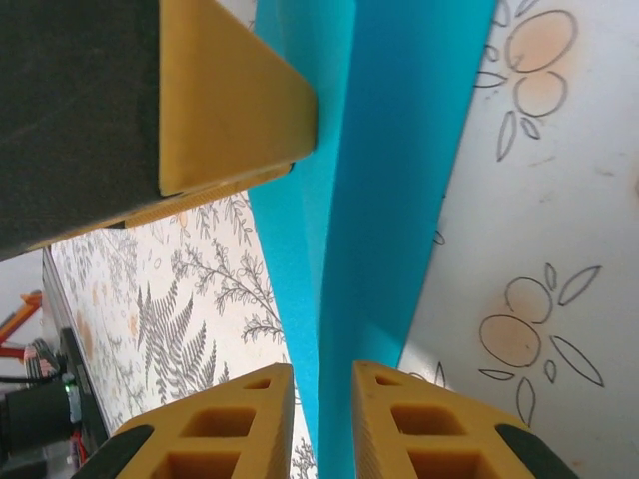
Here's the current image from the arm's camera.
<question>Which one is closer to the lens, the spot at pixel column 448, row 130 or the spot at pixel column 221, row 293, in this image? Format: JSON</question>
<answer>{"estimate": "spot at pixel column 448, row 130"}</answer>
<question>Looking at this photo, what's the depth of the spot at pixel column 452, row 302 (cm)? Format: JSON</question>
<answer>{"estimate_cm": 9.4}</answer>
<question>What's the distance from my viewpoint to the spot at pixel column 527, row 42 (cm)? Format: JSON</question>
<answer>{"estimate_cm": 7.9}</answer>
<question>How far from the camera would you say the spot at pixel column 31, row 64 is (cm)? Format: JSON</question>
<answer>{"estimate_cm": 5.4}</answer>
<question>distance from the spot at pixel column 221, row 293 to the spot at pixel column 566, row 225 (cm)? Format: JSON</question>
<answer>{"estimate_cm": 14.4}</answer>
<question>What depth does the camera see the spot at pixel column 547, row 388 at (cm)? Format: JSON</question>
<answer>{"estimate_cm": 7.9}</answer>
